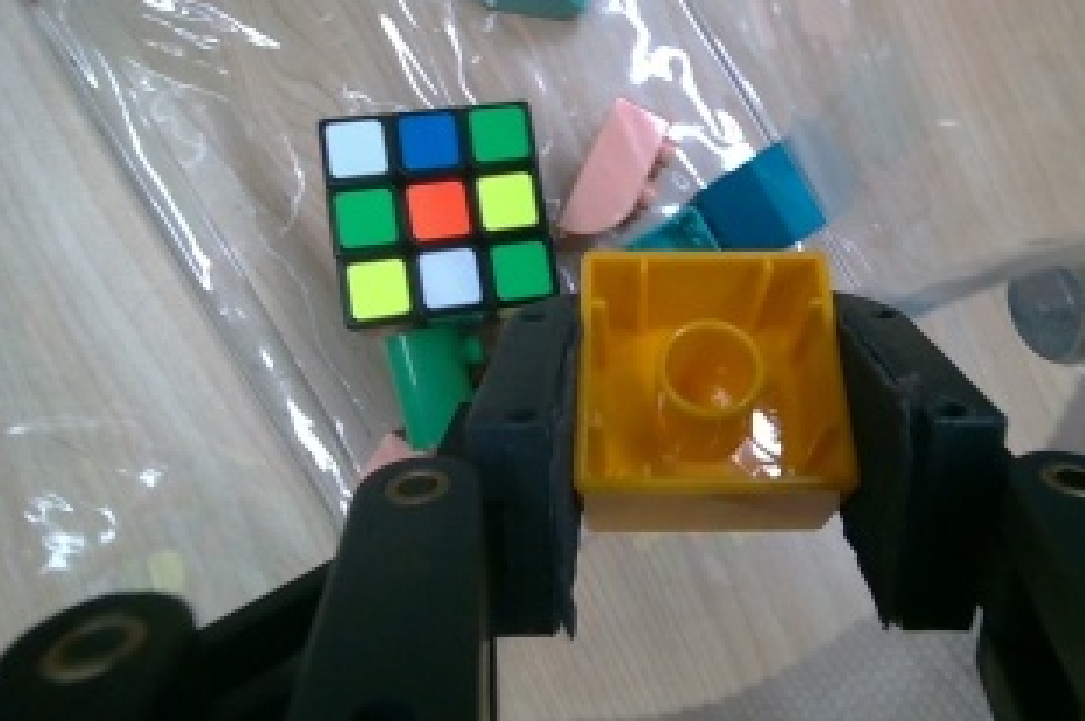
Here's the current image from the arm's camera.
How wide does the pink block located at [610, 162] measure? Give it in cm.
2.5 cm
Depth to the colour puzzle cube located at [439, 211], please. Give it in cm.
19.9 cm
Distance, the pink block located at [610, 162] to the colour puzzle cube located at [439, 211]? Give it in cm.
6.0 cm
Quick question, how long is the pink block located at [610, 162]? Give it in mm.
44 mm
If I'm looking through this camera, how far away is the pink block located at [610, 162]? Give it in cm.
23.6 cm
